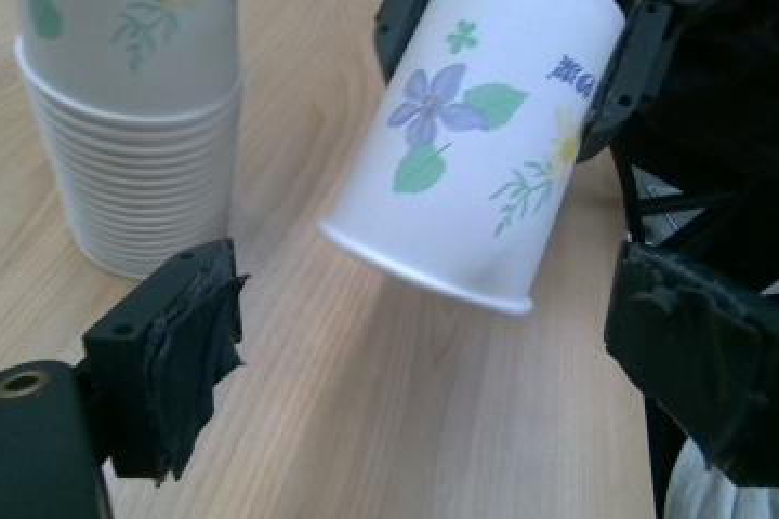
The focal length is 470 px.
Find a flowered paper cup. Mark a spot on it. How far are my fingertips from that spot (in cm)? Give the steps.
Where the fingertips would meet: pixel (418, 267), depth: about 11.2 cm
Flowered paper cup: pixel (474, 163), depth: about 11.4 cm
Ahead = object depth - fingertip depth = 11.4 - 11.2 = 0.2 cm
Right of the fingertips: about 1.4 cm
Down from the fingertips: about -2.5 cm
Total distance = sqrt(ahead^2 + right^2 + down^2) = sqrt(0.2^2 + 1.4^2 + (-2.5)^2) = 2.9 cm
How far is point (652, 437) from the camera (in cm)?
27.5
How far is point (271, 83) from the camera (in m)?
0.332
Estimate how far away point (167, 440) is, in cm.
7.3
